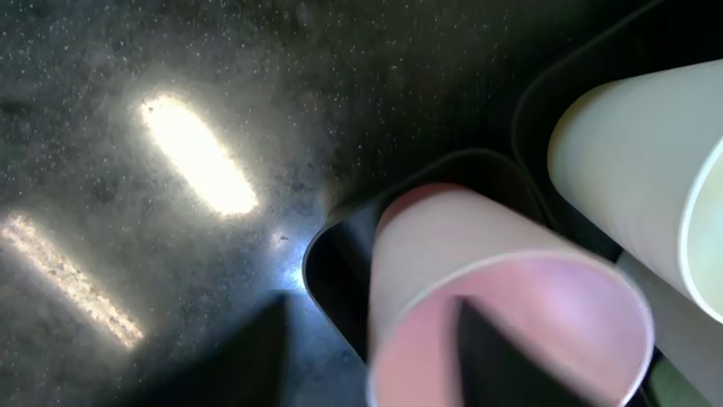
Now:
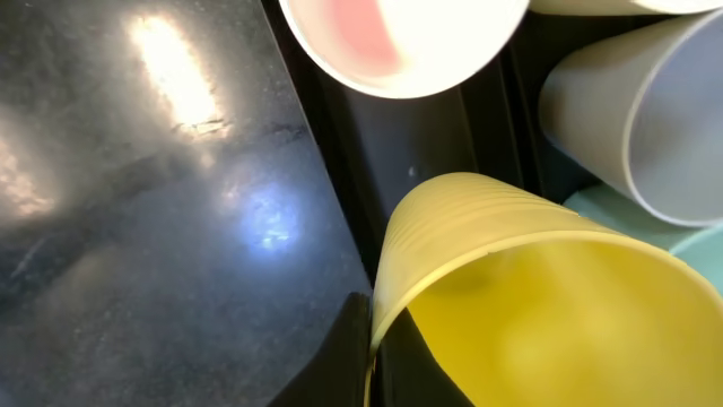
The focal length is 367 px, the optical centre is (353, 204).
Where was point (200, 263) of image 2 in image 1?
out of view
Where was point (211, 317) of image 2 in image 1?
out of view
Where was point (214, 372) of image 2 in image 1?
out of view
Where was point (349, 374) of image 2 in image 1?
on the gripper
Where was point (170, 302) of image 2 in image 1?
out of view
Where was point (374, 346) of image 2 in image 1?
on the gripper
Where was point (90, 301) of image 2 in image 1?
out of view
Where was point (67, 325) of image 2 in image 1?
out of view
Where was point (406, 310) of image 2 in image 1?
on the gripper
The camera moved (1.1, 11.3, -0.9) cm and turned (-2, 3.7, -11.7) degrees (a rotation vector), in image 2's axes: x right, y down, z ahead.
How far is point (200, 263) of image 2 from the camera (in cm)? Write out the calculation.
Match in image 1: out of view, so can't triangulate
Estimated depth ≈ 22.4 cm
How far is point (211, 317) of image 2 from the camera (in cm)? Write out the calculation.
Match in image 1: out of view, so can't triangulate
Estimated depth ≈ 23.6 cm
